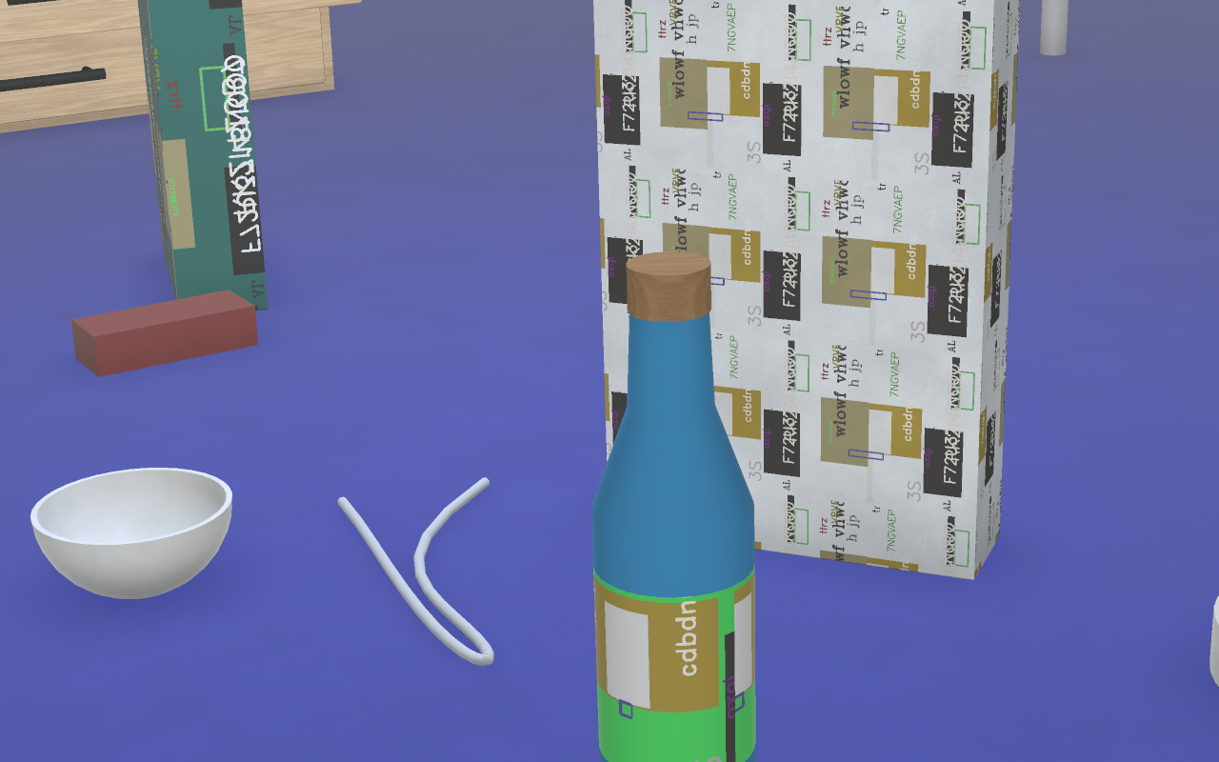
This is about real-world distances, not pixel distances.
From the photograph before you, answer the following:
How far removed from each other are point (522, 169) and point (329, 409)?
616 millimetres

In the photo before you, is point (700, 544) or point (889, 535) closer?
point (700, 544)

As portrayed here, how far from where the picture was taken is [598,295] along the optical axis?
1.488 m

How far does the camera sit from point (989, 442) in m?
1.022

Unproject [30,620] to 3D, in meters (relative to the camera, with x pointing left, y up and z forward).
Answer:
(0.280, -0.116, 1.011)

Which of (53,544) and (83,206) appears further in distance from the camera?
(83,206)

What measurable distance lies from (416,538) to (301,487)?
10.3cm

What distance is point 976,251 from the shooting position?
970 mm

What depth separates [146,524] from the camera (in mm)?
1080

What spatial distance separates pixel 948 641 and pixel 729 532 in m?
0.251

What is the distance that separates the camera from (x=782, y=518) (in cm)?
105.4

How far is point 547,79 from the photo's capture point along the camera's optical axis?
2.233 m

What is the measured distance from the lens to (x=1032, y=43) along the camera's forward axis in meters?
2.354

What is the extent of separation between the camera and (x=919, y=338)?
99.4cm

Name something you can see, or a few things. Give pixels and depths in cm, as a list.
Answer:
- bowl (133,518): 108.0 cm
- block (164,332): 136.5 cm

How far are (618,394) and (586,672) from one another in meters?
0.177

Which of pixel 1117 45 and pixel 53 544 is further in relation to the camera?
pixel 1117 45

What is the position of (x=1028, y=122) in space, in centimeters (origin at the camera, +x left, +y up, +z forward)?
(-39.6, 24.5, 197.6)
